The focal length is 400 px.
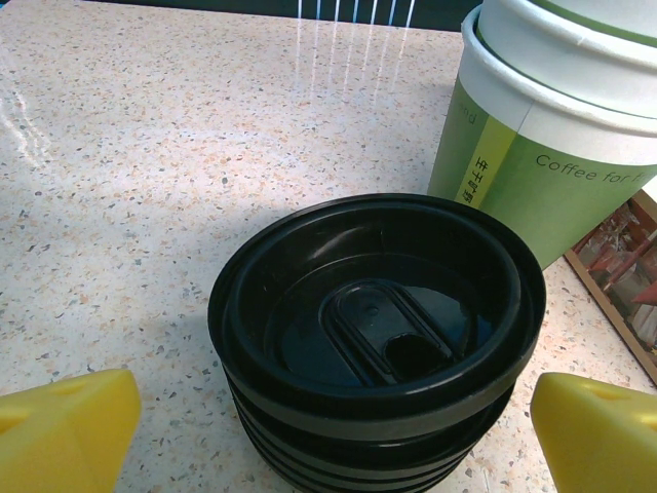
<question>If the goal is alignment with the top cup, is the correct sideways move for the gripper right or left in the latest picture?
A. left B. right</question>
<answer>B. right</answer>
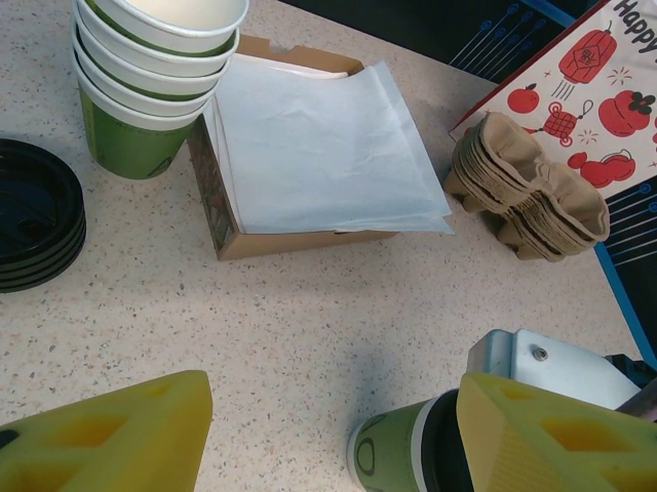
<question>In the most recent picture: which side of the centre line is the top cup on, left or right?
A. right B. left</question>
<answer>B. left</answer>
